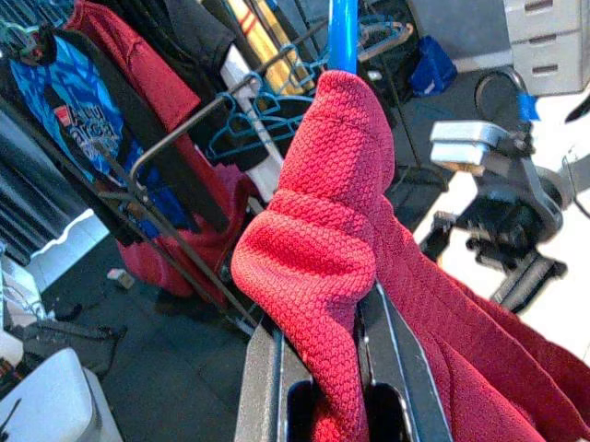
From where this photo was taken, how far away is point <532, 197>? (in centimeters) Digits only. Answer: 26.5
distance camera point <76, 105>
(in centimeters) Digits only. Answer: 88.1
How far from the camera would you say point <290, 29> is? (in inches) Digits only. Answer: 38.4
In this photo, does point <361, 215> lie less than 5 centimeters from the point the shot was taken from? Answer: Nope.
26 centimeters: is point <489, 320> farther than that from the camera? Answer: Nope.
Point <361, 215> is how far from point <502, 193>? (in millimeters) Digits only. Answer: 245
